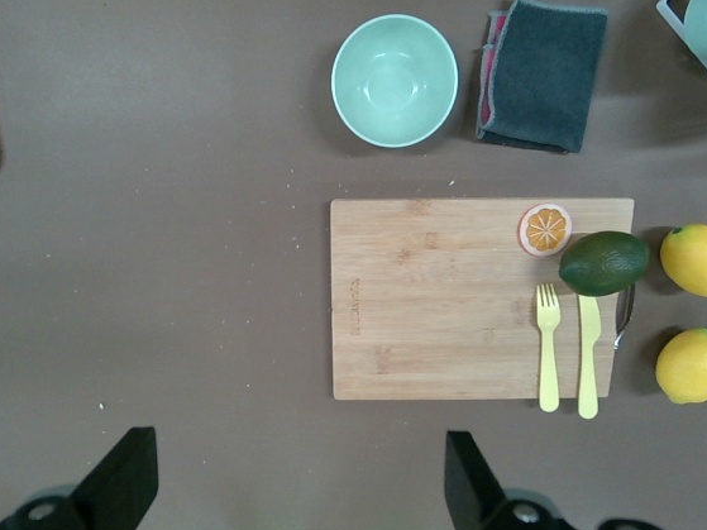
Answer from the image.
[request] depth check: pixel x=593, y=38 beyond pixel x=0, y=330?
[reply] no
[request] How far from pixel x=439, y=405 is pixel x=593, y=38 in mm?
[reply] 437
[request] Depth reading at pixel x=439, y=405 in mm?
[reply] 604
